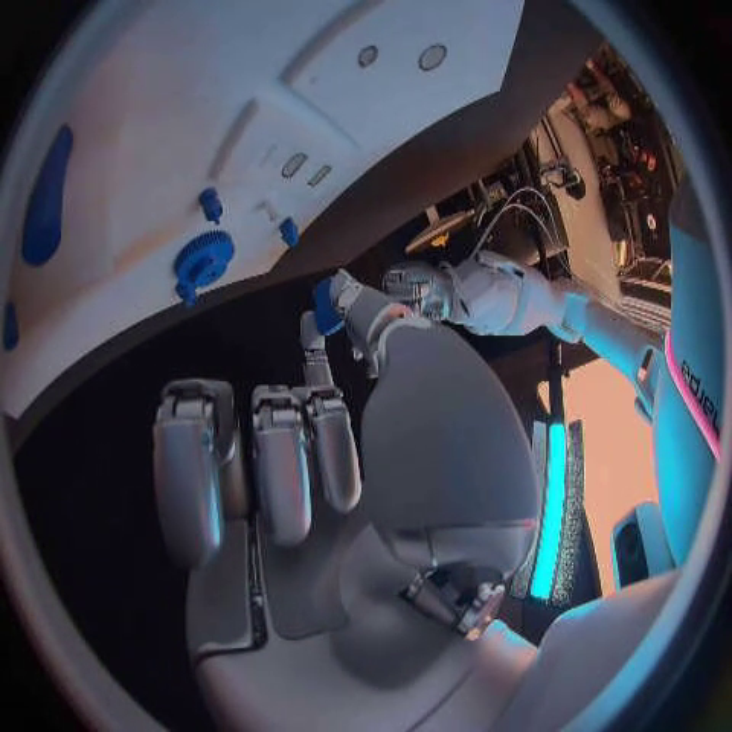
For my depth test, please say which of the spot at 525,249 and the spot at 314,240 is the farther object.

spot at 525,249

is the spot at 505,377 more distant from the lens than the spot at 378,200

yes

Need depth of the spot at 317,240 from the camera. Give it in cm.

34.6

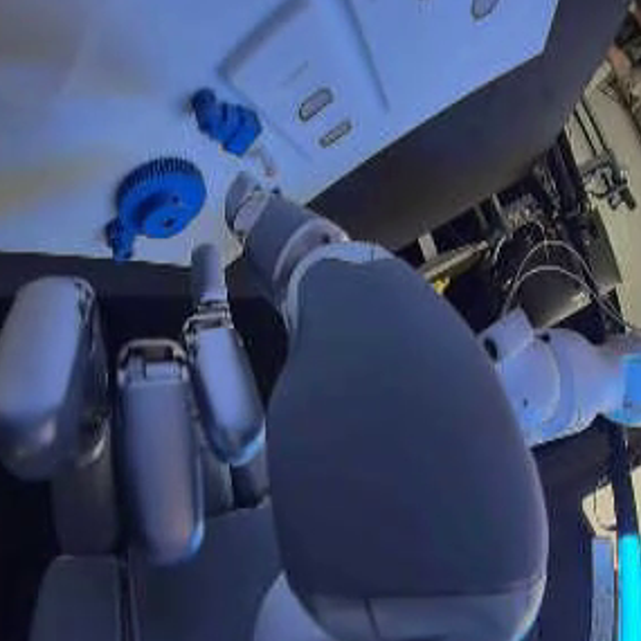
For my depth test, please say which of the spot at 167,187 and the spot at 484,145 is the farther object.

spot at 484,145

is the spot at 120,106 more distant from the lens than the spot at 347,129

no

Need depth of the spot at 115,221 from the camera. Give it in cm.

17.6

